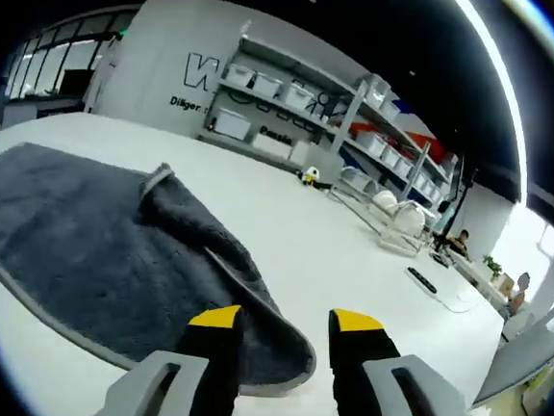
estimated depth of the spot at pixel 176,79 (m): 2.010
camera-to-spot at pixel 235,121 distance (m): 2.123
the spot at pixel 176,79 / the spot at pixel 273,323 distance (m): 2.872
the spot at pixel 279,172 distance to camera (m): 0.999
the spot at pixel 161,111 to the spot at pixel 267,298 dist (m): 2.811
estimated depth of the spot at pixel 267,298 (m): 0.199
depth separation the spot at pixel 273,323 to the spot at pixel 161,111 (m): 1.973
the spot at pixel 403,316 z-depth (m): 0.266
